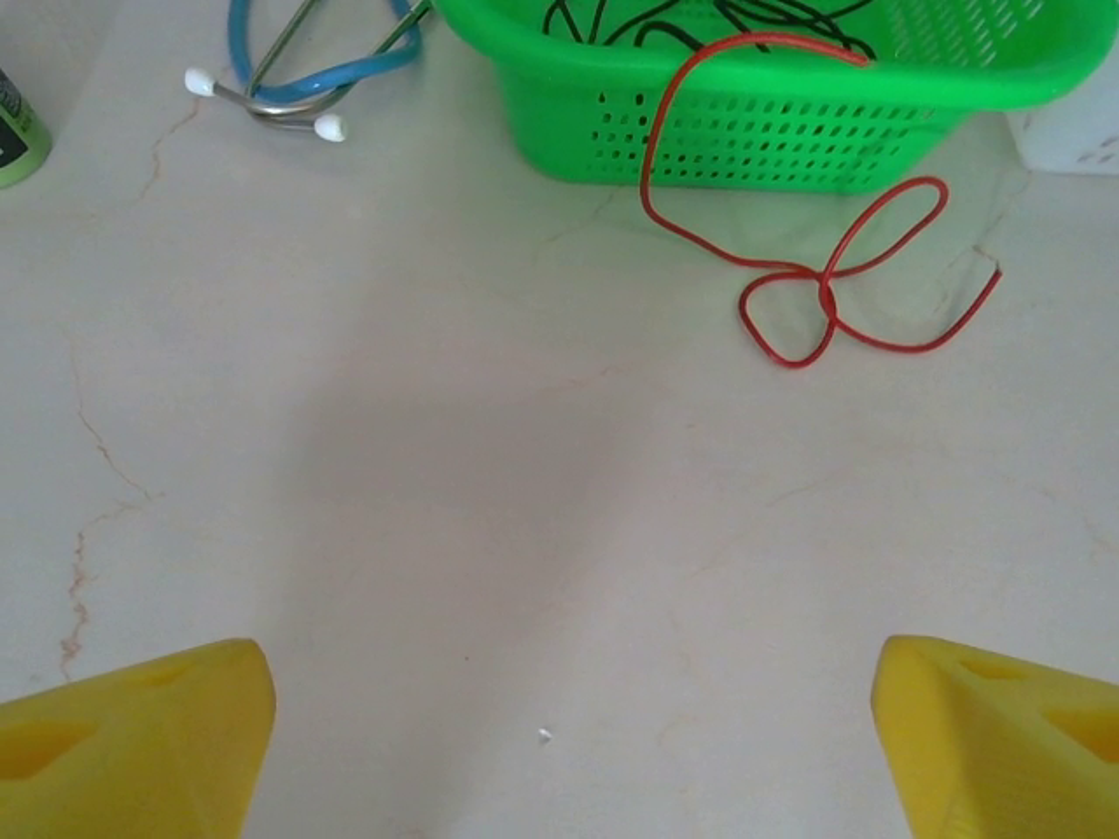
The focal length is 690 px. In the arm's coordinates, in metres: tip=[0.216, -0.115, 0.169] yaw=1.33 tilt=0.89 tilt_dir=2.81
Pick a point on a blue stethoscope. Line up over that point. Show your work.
Blue stethoscope: pixel (292, 105)
Where the gripper would land: (523, 714)
Offset right in the picture ≈ -0.111 m
Offset up in the picture ≈ 0.256 m
Picture right, in the arm's axes = (cos(yaw), sin(yaw)) = (cos(1.33), sin(1.33)) = (0.238, 0.971)
Picture up, in the arm's axes = (-sin(yaw), cos(yaw)) = (-0.971, 0.238)
Move = offset right * picture right + offset up * picture up = -0.111 * (0.238, 0.971) + 0.256 * (-0.971, 0.238) = (-0.275, -0.047) m
Goal = tip + move = (0.216, -0.115) + (-0.275, -0.047) = (-0.059, -0.162) m
Distance to move = sqrt((-0.275)^2 + (-0.047)^2) = 0.279 m
Lined up to begin with (within 0.02 m)? 0.279 >= 0.02, so no
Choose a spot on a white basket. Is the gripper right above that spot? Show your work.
White basket: pixel (1070, 135)
Where the gripper would land: (523, 714)
Offset right in the picture ≈ 0.249 m
Offset up in the picture ≈ 0.247 m
Picture right, in the arm's axes = (cos(yaw), sin(yaw)) = (cos(1.33), sin(1.33)) = (0.238, 0.971)
Picture up, in the arm's axes = (-sin(yaw), cos(yaw)) = (-0.971, 0.238)
Move = offset right * picture right + offset up * picture up = 0.249 * (0.238, 0.971) + 0.247 * (-0.971, 0.238) = (-0.181, 0.301) m
Goal = tip + move = (0.216, -0.115) + (-0.181, 0.301) = (0.035, 0.186) m
Distance to move = sqrt((-0.181)^2 + 0.301^2) = 0.351 m
Lined up (within 0.02 m)? 0.351 >= 0.02, so no
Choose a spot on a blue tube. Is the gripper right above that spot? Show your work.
Blue tube: pixel (320, 83)
Where the gripper would land: (523, 714)
Offset right in the picture ≈ -0.099 m
Offset up in the picture ≈ 0.264 m
Picture right, in the arm's axes = (cos(yaw), sin(yaw)) = (cos(1.33), sin(1.33)) = (0.238, 0.971)
Picture up, in the arm's axes = (-sin(yaw), cos(yaw)) = (-0.971, 0.238)
Move = offset right * picture right + offset up * picture up = -0.099 * (0.238, 0.971) + 0.264 * (-0.971, 0.238) = (-0.280, -0.033) m
Goal = tip + move = (0.216, -0.115) + (-0.280, -0.033) = (-0.064, -0.148) m
Distance to move = sqrt((-0.280)^2 + (-0.033)^2) = 0.282 m
Lined up (within 0.02 m)? 0.282 >= 0.02, so no
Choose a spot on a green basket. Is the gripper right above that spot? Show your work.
Green basket: pixel (787, 117)
Where the gripper would land: (523, 714)
Offset right in the picture ≈ 0.096 m
Offset up in the picture ≈ 0.210 m
Picture right, in the arm's axes = (cos(yaw), sin(yaw)) = (cos(1.33), sin(1.33)) = (0.238, 0.971)
Picture up, in the arm's axes = (-sin(yaw), cos(yaw)) = (-0.971, 0.238)
Move = offset right * picture right + offset up * picture up = 0.096 * (0.238, 0.971) + 0.210 * (-0.971, 0.238) = (-0.181, 0.143) m
Goal = tip + move = (0.216, -0.115) + (-0.181, 0.143) = (0.035, 0.028) m
Distance to move = sqrt((-0.181)^2 + 0.143^2) = 0.231 m
Lined up (within 0.02 m)? 0.231 >= 0.02, so no
